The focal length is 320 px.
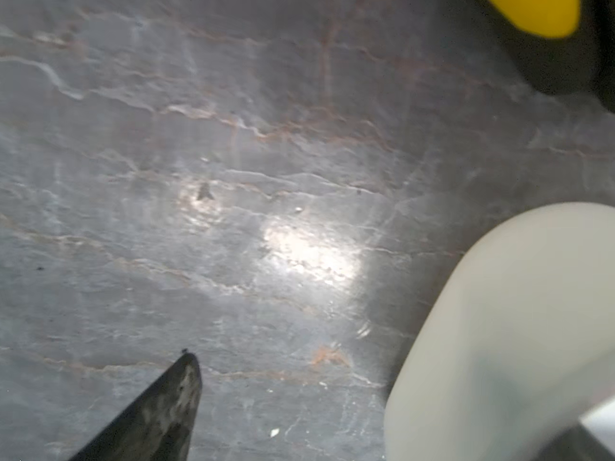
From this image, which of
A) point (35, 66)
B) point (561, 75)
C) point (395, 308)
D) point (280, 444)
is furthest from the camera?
point (280, 444)

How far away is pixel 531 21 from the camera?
0.07 meters

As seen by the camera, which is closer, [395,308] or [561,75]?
[561,75]

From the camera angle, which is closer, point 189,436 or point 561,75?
point 561,75

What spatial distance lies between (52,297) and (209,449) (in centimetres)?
10.8

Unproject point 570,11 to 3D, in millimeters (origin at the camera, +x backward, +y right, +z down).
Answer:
(-62, 59, -46)

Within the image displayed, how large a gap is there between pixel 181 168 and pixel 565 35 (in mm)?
110

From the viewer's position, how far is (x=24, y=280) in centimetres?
13.1

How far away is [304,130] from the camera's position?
0.325 feet

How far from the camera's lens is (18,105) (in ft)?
0.33

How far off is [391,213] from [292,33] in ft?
0.21

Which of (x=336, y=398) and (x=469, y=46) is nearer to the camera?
(x=469, y=46)

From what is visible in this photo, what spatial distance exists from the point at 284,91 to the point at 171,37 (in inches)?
1.29

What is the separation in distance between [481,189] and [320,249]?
0.06 m

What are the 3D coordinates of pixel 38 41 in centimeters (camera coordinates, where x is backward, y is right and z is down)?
(-9.0, -7.2, -4.8)

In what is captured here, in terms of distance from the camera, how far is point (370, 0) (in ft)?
0.27

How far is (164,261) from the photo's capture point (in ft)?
0.41

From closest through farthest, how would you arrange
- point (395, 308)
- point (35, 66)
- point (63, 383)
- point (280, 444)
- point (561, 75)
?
point (561, 75)
point (35, 66)
point (395, 308)
point (63, 383)
point (280, 444)

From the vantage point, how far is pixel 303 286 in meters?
0.13

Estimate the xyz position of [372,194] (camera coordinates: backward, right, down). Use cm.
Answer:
(-10.9, 2.3, -1.2)

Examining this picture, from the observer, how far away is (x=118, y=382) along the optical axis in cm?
15.8

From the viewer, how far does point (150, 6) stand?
3.33 inches

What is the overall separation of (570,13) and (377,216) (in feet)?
0.24
